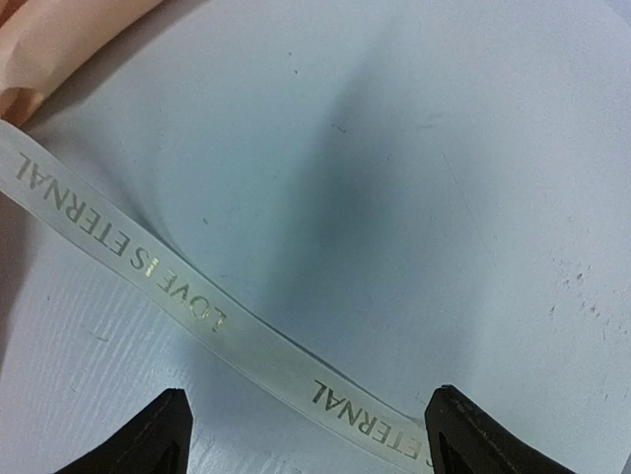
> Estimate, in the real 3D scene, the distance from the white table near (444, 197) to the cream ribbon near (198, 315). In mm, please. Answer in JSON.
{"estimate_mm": 130}
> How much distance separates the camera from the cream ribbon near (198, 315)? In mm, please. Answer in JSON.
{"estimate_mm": 140}
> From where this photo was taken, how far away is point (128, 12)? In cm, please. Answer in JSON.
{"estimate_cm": 14}
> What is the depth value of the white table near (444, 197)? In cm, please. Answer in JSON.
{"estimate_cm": 16}
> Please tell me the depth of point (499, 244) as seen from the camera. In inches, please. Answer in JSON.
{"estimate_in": 6}
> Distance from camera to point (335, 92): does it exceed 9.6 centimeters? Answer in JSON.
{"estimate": true}
